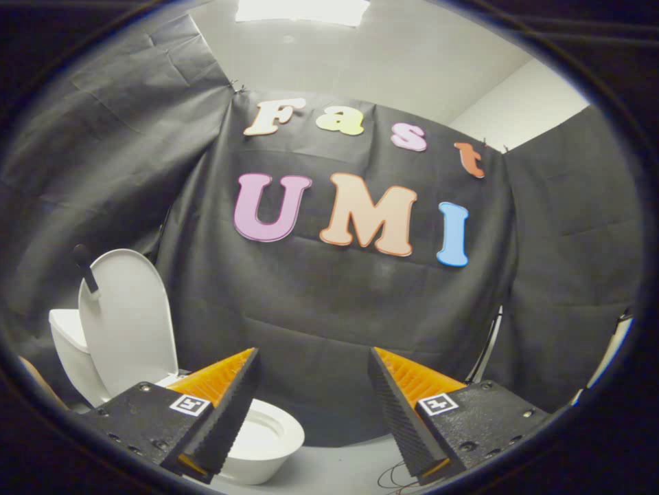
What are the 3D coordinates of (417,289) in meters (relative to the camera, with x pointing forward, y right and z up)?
(0.732, 0.312, -0.170)

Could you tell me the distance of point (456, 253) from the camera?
2.530 ft

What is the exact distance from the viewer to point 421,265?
0.76 metres

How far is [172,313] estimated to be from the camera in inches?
26.22

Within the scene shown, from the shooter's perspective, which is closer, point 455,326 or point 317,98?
point 455,326

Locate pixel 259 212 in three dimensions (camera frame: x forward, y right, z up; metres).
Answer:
(0.798, -0.262, 0.151)

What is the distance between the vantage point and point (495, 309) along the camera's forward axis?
2.397ft

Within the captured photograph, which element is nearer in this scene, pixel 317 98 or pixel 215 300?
pixel 215 300

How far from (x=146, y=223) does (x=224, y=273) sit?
41.5cm

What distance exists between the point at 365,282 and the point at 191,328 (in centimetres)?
67.9

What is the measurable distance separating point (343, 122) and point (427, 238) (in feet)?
2.46

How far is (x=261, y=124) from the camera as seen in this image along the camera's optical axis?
92.7 centimetres

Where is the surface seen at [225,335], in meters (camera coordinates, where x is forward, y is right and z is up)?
(0.661, -0.366, -0.353)

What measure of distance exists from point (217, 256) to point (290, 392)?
24.69 inches

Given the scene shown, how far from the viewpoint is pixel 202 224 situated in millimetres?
766

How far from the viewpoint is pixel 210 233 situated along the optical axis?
759mm

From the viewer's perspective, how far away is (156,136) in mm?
574

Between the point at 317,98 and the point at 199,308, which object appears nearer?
the point at 199,308

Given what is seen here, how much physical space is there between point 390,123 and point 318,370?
1.29 meters

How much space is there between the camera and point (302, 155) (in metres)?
0.86

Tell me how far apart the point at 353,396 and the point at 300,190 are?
89.4 cm
